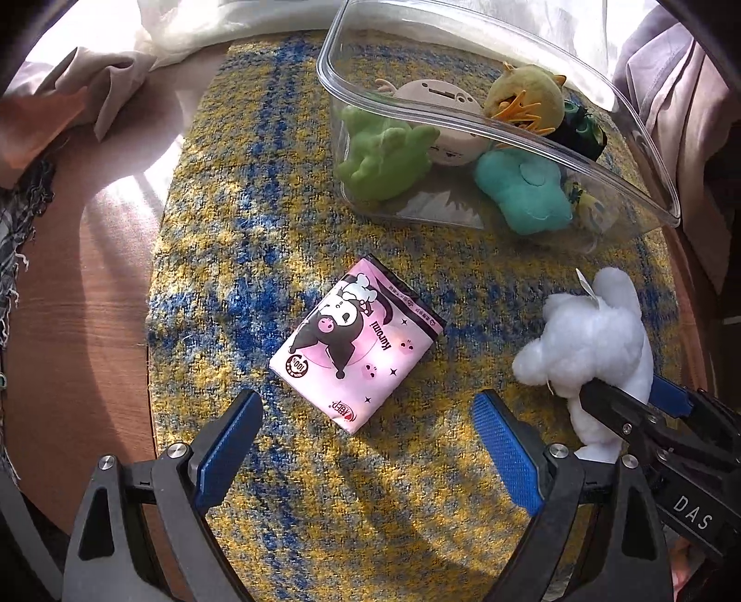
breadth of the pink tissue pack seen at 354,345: 2.8 inches
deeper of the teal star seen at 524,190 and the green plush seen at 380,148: the teal star
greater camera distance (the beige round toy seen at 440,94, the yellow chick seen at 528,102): the beige round toy
